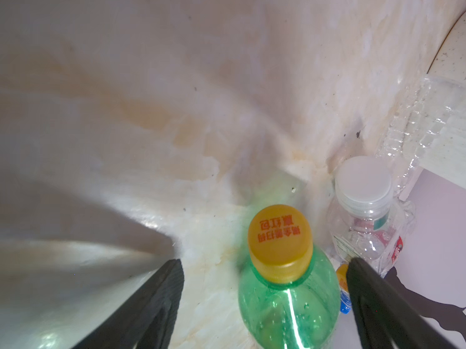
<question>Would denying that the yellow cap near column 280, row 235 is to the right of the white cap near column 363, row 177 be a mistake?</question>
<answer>no</answer>
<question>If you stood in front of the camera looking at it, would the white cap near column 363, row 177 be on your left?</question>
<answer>yes</answer>
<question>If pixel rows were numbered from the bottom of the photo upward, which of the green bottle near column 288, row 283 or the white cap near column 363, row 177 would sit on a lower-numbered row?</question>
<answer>the green bottle</answer>
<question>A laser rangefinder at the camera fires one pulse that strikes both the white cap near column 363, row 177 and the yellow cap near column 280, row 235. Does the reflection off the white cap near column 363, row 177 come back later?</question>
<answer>yes</answer>
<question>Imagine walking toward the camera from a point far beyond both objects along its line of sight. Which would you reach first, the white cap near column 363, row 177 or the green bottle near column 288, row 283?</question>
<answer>the white cap</answer>
